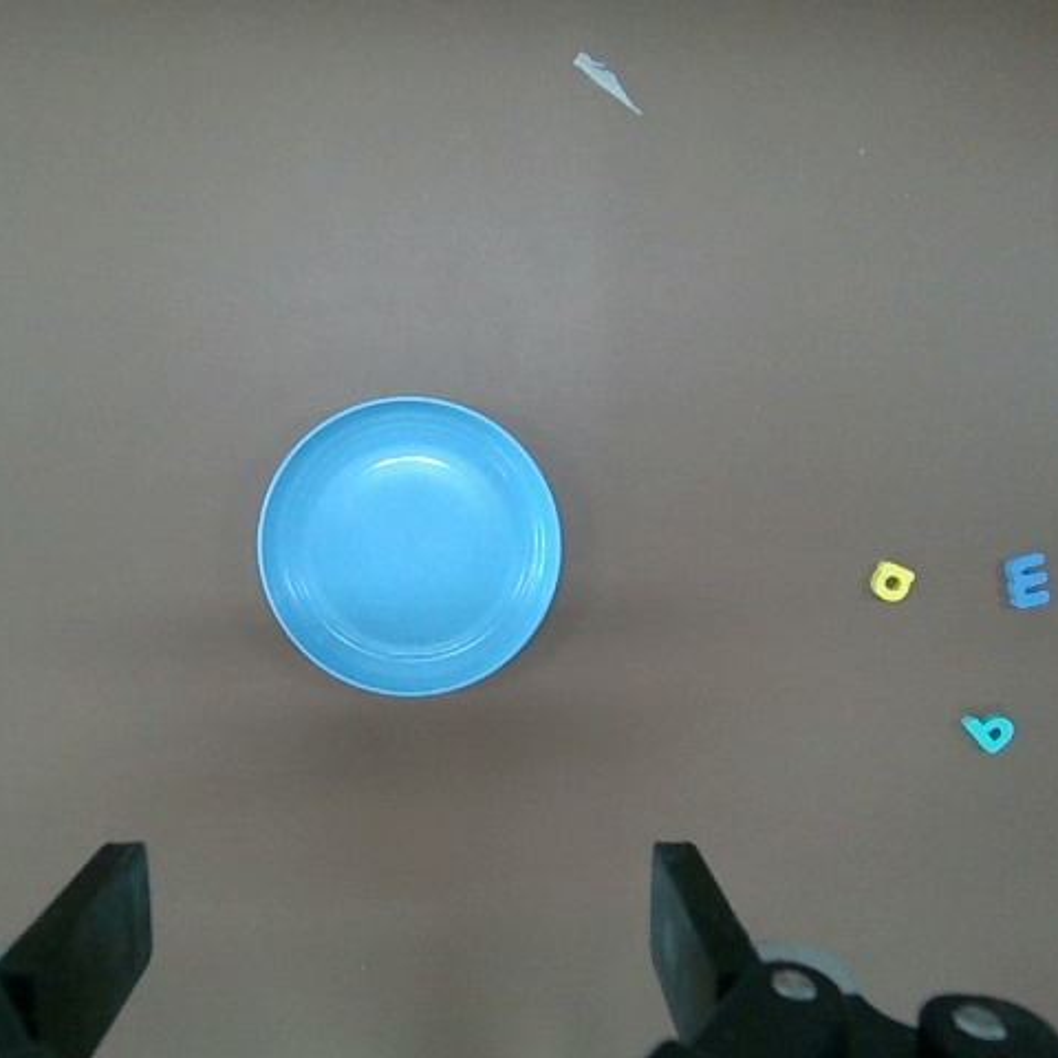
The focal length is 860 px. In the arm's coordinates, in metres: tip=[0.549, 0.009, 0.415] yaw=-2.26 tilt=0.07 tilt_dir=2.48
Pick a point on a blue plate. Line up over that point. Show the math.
Blue plate: at (408, 523)
Spot straight below the gripper: (439, 532)
Error right in the picture ~ -0.021 m
Error up in the picture ~ 0.006 m
Picture right, in the arm's axes = (cos(yaw), sin(yaw)) = (cos(-2.26), sin(-2.26)) = (-0.636, -0.772)
Picture up, in the arm's axes = (-sin(yaw), cos(yaw)) = (0.772, -0.636)
Move = error right * picture right + error up * picture up = -0.021 * (-0.636, -0.772) + 0.006 * (0.772, -0.636) = (0.018, 0.012) m
New position = tip + move = (0.549, 0.009) + (0.018, 0.012) = (0.567, 0.021) m
Distance to move = sqrt(0.018**2 + 0.012**2) = 0.022 m
Lined up already (within 0.02 m)? 0.022 >= 0.02, so no
